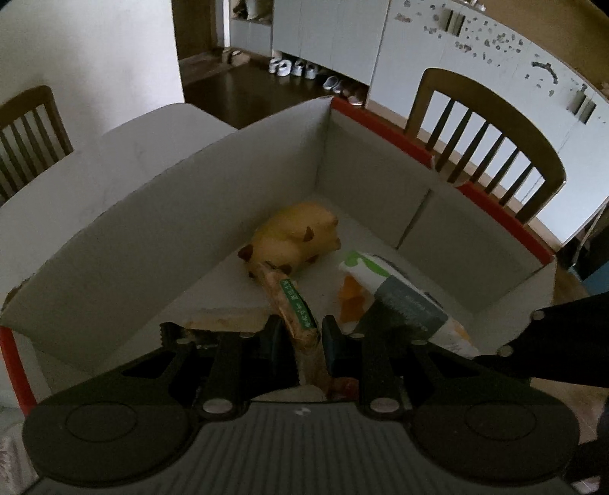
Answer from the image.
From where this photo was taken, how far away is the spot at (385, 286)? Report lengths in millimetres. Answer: 166 mm
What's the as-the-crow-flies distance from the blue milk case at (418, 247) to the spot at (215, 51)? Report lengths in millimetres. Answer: Not found
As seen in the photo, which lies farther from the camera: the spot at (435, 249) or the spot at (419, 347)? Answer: The spot at (435, 249)
